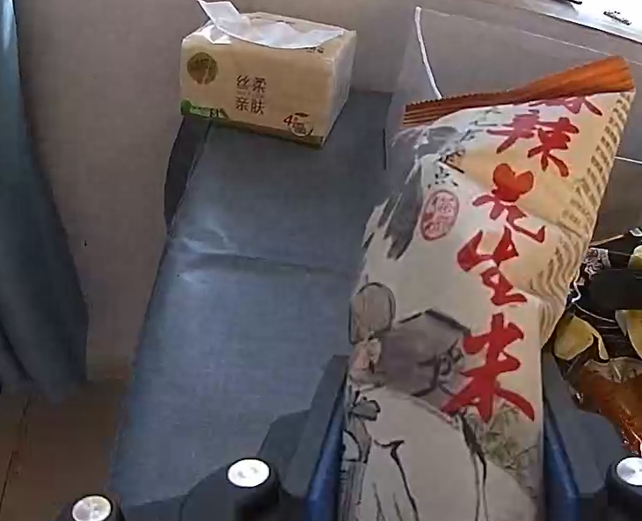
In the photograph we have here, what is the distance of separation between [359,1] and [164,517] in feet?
1.63

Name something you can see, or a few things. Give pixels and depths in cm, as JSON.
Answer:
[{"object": "tissue pack", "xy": [269, 88], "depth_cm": 41.7}]

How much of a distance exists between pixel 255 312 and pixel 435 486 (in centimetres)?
23.1

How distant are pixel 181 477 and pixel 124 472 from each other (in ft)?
0.10

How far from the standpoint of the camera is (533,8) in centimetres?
48.9

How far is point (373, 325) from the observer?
0.11 metres

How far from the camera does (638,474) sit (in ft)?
0.23

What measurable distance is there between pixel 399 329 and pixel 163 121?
1.749 ft

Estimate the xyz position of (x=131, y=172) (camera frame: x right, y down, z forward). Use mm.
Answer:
(-233, -101, 622)

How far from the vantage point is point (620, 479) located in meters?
0.07

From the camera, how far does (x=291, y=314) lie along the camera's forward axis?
1.025 ft

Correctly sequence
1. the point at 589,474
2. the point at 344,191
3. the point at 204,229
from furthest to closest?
the point at 344,191, the point at 204,229, the point at 589,474

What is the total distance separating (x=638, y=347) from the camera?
0.21 meters

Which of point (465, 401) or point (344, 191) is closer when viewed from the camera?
point (465, 401)

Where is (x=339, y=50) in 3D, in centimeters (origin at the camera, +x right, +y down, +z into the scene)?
(1.0, -16.8, 41.4)

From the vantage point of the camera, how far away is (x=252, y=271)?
334 millimetres

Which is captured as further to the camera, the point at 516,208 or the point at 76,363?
the point at 76,363

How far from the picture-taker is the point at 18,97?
48.5 cm
